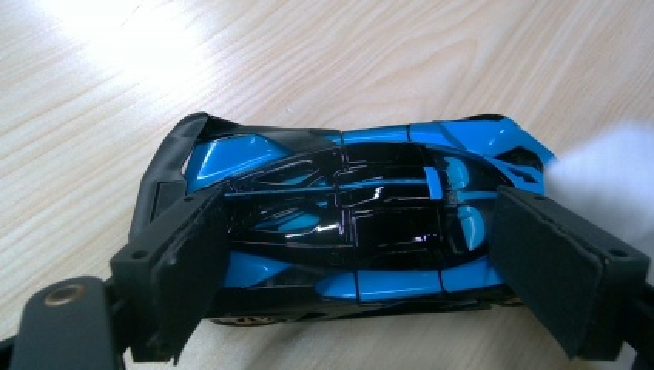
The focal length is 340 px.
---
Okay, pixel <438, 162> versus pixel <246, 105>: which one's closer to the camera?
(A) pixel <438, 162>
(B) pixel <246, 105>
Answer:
(A) pixel <438, 162>
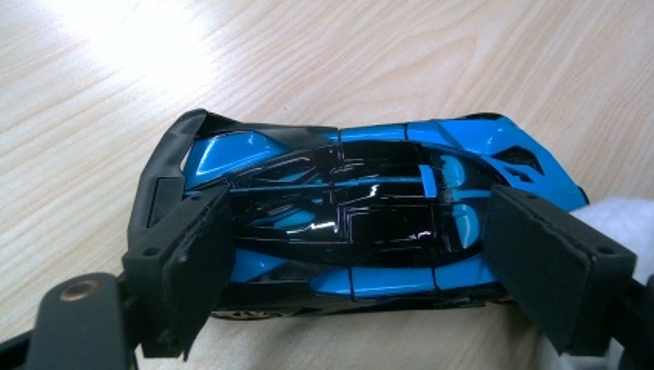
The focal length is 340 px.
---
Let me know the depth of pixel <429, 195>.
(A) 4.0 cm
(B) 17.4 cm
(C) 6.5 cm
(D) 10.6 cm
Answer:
(D) 10.6 cm
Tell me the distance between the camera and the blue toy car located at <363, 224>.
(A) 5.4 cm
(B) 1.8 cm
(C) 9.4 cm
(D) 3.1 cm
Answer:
(C) 9.4 cm
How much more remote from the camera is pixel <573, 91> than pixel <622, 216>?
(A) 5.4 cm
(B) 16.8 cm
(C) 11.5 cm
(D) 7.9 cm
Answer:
(D) 7.9 cm
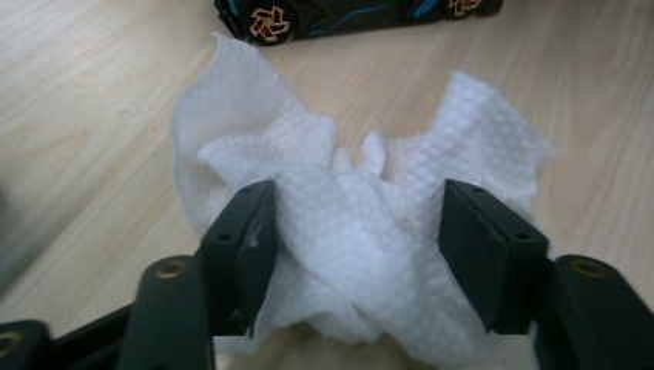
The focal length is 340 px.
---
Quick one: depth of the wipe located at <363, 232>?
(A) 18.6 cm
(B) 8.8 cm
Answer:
(B) 8.8 cm
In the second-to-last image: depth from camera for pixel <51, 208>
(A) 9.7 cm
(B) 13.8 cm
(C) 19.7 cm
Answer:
(B) 13.8 cm
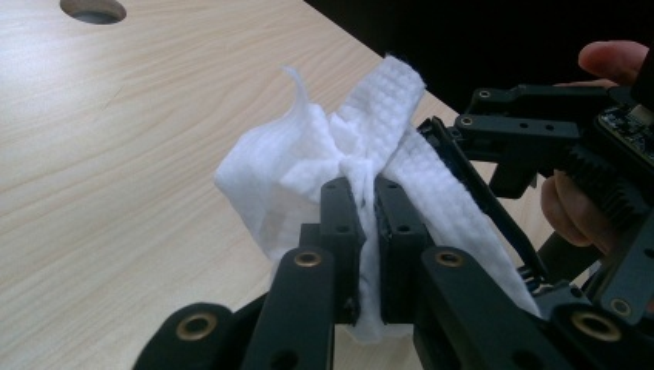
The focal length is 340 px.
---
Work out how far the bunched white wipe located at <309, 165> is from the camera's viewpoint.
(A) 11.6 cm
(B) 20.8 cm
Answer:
(A) 11.6 cm
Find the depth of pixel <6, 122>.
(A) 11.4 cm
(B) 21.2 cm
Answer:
(B) 21.2 cm
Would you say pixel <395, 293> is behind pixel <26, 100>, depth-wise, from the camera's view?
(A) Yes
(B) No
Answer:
(B) No
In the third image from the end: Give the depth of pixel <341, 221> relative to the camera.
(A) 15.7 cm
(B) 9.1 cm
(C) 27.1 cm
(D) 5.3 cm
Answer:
(B) 9.1 cm
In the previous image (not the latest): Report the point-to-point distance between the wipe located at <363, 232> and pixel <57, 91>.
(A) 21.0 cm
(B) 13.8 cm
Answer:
(B) 13.8 cm
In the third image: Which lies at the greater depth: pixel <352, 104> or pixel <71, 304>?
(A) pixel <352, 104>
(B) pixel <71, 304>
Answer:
(A) pixel <352, 104>
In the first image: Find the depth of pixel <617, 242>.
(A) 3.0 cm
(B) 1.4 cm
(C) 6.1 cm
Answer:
(C) 6.1 cm
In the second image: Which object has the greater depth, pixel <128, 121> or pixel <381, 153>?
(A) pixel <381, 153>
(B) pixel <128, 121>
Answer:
(B) pixel <128, 121>
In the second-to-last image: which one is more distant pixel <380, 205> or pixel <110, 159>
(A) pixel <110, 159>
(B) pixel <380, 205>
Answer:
(A) pixel <110, 159>
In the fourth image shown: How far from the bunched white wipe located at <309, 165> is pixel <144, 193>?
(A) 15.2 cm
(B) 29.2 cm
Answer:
(A) 15.2 cm
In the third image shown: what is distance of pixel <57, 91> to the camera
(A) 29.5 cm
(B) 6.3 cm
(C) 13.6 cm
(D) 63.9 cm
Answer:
(C) 13.6 cm
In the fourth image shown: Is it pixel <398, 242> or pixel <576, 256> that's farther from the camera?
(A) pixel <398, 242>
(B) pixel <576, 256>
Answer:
(B) pixel <576, 256>
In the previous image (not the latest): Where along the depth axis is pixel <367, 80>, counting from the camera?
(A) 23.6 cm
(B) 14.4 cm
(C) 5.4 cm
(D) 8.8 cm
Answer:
(B) 14.4 cm
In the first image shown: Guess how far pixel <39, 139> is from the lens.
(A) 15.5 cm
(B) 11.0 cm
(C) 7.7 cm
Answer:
(A) 15.5 cm
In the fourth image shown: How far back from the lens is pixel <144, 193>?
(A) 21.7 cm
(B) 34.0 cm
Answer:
(A) 21.7 cm
